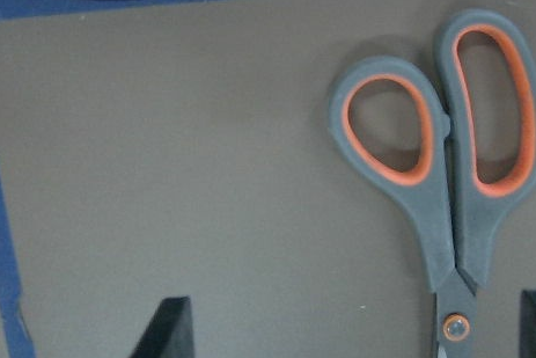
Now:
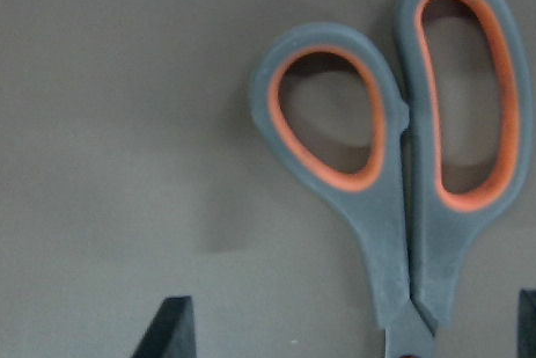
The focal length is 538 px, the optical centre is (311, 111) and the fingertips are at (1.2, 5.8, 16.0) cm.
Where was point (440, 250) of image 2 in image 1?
[478, 228]
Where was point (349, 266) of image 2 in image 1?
[404, 244]
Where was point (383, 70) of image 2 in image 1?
[429, 91]
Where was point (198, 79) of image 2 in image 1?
[284, 104]
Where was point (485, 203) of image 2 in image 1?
[511, 189]
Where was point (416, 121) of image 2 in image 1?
[455, 128]
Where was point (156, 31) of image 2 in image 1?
[251, 69]
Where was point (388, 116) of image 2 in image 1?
[434, 126]
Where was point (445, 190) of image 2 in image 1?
[480, 181]
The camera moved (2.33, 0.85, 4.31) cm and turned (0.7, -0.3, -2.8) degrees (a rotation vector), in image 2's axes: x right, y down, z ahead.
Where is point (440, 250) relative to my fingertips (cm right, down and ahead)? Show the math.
Match in image 1: (478, 228)
Lens distortion: small
Corrected for the turn = (478, 228) rotated by (-0.7, 0.3, 2.8) degrees = (475, 243)
Parallax in x = 475 - 440 = 35 px
Pixels from centre = 475 - 311 = 164 px
Depth = (focal length * move right - pixels from centre * move ahead) / parallax = (538 * 2.33 - 164 * 4.31) / 35 = (1253.54 - 706.84) / 35 = 546.7 / 35 = 15.6 cm
Right of the camera = (x - centre x) * depth / focal length = (440 - 311) * 15.6 / 538 = 3.7 cm
Down from the camera = (y - centre y) * depth / focal length = (250 - 111) * 15.6 / 538 = 4.0 cm
Offset = (right, down, depth) - fingertips = (3.7, 4.0, 15.6) - (1.2, 5.8, 16.0) = (2.5, -1.8, -0.4) cm
Between the fingers? maybe
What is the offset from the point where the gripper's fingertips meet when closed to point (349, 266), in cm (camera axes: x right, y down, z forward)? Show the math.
Match in image 1: (404, 244)
Lens distortion: small
Corrected for the turn = (404, 244) rotated by (-0.7, 0.3, 2.8) degrees = (400, 256)
Parallax in x = 400 - 349 = 51 px
Pixels from centre = 400 - 311 = 89 px
Depth = (focal length * move right - pixels from centre * move ahead) / parallax = (538 * 2.33 - 89 * 4.31) / 51 = (1253.54 - 383.59) / 51 = 869.95 / 51 = 17.1 cm
Right of the camera = (x - centre x) * depth / focal length = (349 - 311) * 17.1 / 538 = 1.2 cm
Down from the camera = (y - centre y) * depth / focal length = (266 - 111) * 17.1 / 538 = 4.9 cm
Offset = (right, down, depth) - fingertips = (1.2, 4.9, 17.1) - (1.2, 5.8, 16.0) = (0.0, -0.9, 1.1) cm
Between the fingers? maybe
